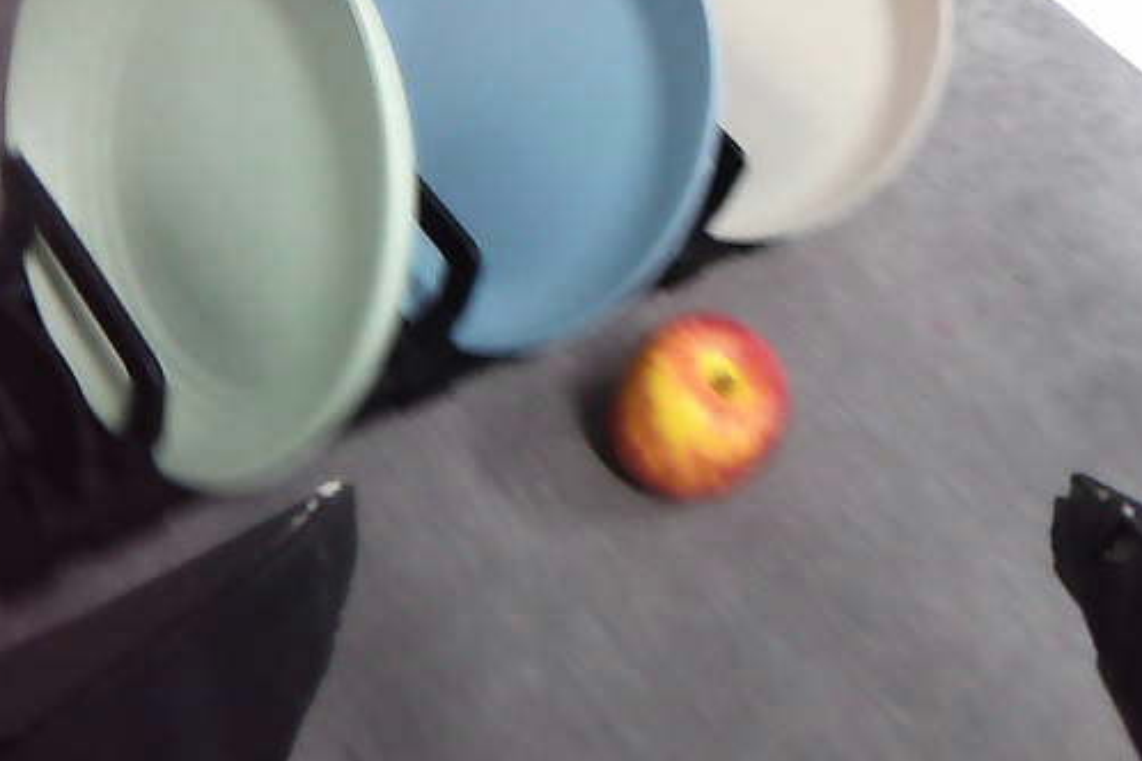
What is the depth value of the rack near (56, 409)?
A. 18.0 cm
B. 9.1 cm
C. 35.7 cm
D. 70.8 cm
C.
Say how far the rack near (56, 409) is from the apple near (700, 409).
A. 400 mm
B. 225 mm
B.
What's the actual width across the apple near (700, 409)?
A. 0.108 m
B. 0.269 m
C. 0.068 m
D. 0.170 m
C.
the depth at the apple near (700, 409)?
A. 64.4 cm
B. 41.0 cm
B.
